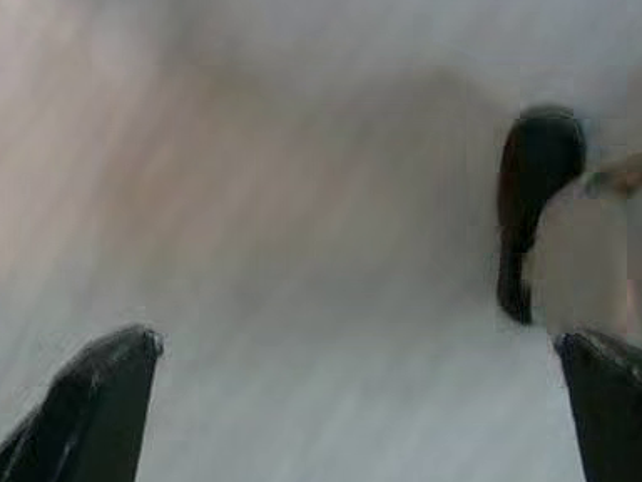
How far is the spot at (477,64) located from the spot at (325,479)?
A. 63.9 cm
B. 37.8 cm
B
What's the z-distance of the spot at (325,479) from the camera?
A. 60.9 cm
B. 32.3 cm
A
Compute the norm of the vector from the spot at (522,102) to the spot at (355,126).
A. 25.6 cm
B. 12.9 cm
B
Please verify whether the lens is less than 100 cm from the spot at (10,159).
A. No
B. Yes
B
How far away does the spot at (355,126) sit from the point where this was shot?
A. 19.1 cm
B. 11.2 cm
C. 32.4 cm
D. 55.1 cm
D
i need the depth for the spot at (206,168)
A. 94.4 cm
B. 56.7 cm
B
